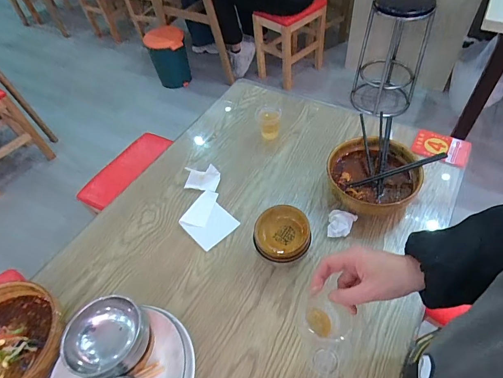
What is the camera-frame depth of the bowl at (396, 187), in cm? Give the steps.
Edge pixels: (326, 175), (424, 175)
True size parallel to the image plane ≈ 21.9 cm
Size in pixels = 424 - 326 = 98 px
Focal length ≈ 320 px
Depth = focal length · true size / size in pixels = 320 · 21.9 / 98 = 71.5 cm
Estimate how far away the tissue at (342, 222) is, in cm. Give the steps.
Edge pixels: (328, 218), (357, 218)
True size parallel to the image plane ≈ 6.2 cm
Size in pixels = 357 - 328 = 29 px
Depth = focal length · true size / size in pixels = 320 · 6.2 / 29 = 68.4 cm
